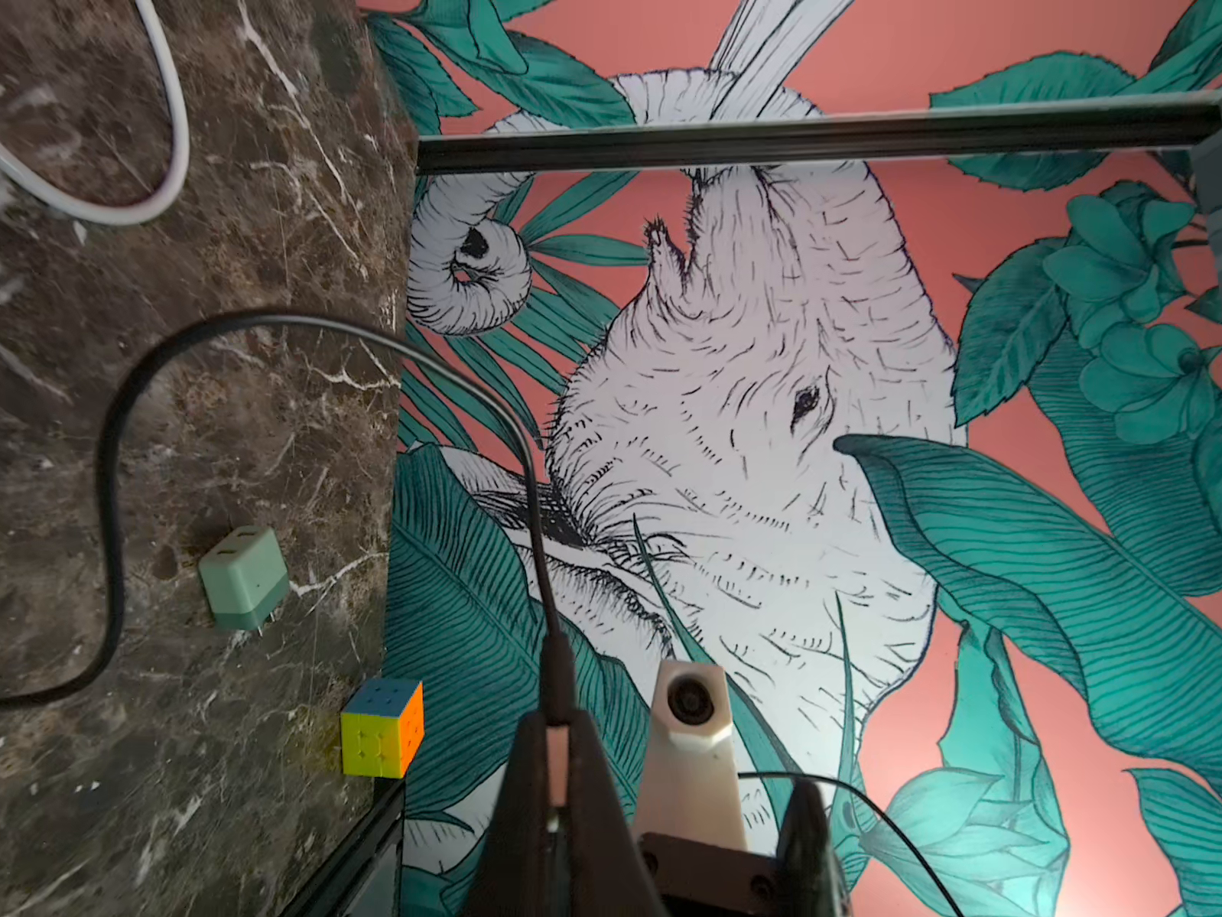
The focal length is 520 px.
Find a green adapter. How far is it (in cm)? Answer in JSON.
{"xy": [245, 578], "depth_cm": 30.2}
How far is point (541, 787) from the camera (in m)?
0.07
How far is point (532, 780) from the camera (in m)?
0.07
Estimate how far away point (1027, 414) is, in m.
0.59
